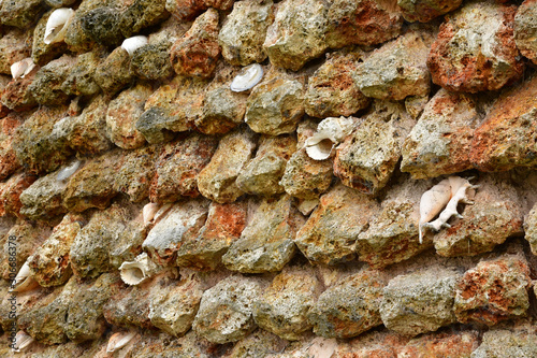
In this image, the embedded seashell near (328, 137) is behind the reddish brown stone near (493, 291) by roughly 0.29 metres.
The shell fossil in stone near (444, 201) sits 1.70 metres from the camera.
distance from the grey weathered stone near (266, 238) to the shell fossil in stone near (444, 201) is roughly 0.43 metres
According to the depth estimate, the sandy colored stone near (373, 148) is 1.82 metres from the camera.
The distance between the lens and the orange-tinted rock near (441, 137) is 1.70 metres.
